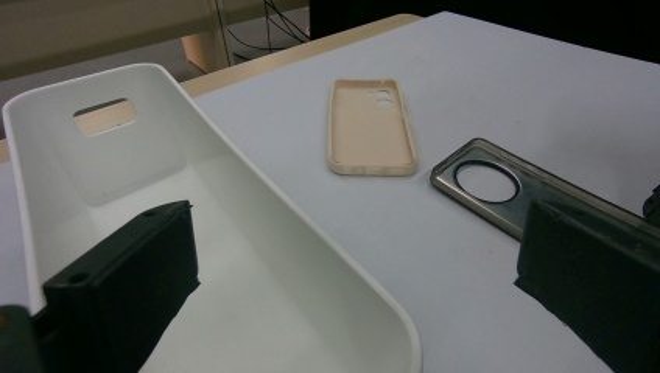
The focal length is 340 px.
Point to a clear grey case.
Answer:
(505, 193)

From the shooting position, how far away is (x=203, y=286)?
0.220 meters

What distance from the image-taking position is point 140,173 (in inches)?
11.20

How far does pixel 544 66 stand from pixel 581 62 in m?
0.053

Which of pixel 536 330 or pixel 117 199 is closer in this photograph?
pixel 536 330

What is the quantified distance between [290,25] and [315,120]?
1688 millimetres

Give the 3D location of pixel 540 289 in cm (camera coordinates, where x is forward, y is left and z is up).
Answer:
(8.1, -5.1, -2.5)

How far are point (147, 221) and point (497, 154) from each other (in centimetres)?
32.3

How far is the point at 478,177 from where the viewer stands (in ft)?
0.983

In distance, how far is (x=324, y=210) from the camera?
0.888 feet

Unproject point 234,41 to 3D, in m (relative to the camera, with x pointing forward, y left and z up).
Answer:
(2.164, 0.614, 0.939)

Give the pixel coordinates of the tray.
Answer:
(257,187)

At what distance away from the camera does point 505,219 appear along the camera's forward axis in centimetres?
26.2

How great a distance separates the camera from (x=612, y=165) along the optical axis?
1.024ft

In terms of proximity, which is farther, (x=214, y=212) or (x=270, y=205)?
(x=214, y=212)

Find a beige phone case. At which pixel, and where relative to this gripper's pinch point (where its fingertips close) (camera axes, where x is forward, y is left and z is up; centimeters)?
(371, 126), offset (24.4, -3.4, 7.1)

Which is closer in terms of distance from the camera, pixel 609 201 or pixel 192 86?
pixel 609 201

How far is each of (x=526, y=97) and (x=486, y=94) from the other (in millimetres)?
47

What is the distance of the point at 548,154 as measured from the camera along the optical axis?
1.063ft

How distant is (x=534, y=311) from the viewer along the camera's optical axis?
20.8 cm
